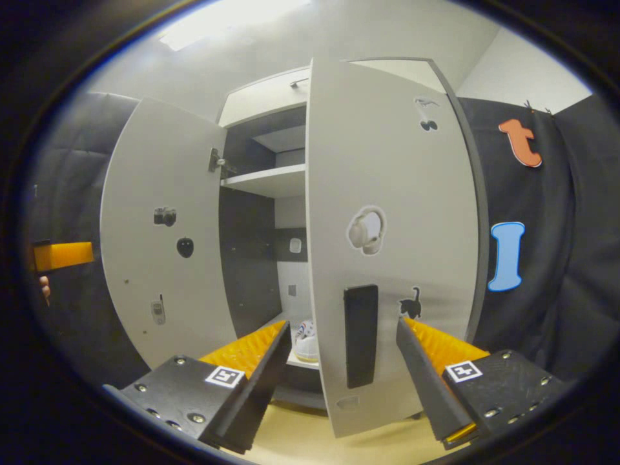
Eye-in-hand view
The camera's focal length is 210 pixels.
[request] depth of the spot at pixel (512, 252)
[reply] Approx. 0.498m
[request] Depth reading at the spot at pixel (221, 215)?
[reply] Approx. 0.429m
[request] Give an estimate of the distance between the spot at pixel (435, 280) and the spot at pixel (396, 199).
[reply] Approx. 0.130m
[request] Figure out whether the spot at pixel (435, 280) or the spot at pixel (482, 329) is nearer the camera.
[reply] The spot at pixel (435, 280)
[request] Find the distance between the spot at pixel (396, 199) and the camera.
[reply] Approx. 0.215m
